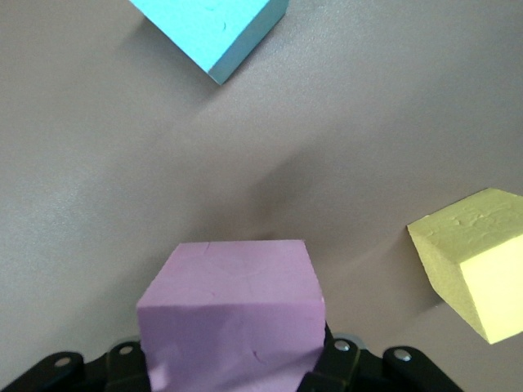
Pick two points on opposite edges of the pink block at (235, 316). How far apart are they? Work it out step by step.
Physical size: about 6.3 cm
Edge pixels: (138, 316), (324, 316)
Apparent size = 324 - 138 = 186 px
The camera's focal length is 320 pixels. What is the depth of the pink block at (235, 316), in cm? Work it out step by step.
Depth = focal length * physical size / apparent size = 320 * 6.3 / 186 = 10.8 cm
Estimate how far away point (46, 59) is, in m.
0.184
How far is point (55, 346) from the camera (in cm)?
23.5
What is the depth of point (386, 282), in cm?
23.1
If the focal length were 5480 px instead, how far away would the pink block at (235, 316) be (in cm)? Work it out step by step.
Depth = focal length * physical size / apparent size = 5480 * 6.3 / 186 = 185.6 cm
